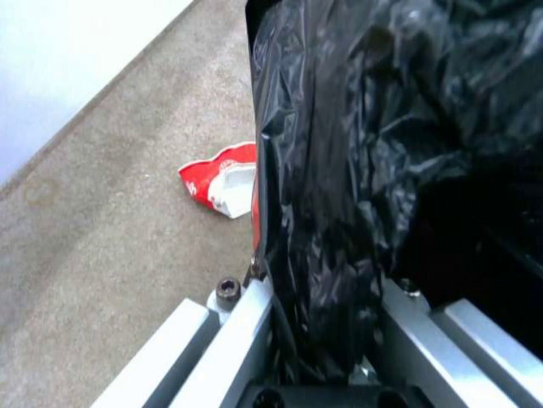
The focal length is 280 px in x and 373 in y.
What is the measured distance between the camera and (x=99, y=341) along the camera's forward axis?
34.5cm

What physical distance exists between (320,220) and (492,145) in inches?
2.33

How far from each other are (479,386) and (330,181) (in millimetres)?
63

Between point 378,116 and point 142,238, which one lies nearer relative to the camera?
point 378,116

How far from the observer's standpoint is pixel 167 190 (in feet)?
1.53

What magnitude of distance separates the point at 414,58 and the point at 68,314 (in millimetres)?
429

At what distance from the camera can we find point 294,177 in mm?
102

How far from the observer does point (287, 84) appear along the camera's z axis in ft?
0.35

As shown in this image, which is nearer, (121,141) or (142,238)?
(142,238)

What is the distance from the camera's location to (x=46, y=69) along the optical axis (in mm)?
410

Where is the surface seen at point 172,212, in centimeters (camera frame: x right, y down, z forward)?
(-15.5, 1.5, 44.6)

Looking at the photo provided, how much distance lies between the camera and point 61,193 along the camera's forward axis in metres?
0.42

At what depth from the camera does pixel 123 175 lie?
46.1 cm

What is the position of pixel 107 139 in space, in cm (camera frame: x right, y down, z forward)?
(-28.5, -8.2, 48.9)

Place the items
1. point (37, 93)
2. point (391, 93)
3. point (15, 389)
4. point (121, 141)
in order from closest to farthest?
point (391, 93) < point (15, 389) < point (37, 93) < point (121, 141)

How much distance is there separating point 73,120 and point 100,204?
140mm

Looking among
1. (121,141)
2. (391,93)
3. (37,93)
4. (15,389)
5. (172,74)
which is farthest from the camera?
(172,74)

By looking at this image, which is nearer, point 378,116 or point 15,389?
point 378,116

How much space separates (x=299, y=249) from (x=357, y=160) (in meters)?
0.03

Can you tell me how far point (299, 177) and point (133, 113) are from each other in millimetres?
521

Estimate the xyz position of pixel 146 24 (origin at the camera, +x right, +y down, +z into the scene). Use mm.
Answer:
(-261, -282, 588)

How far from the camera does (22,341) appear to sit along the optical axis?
1.082ft

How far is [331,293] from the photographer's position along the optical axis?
0.10 metres
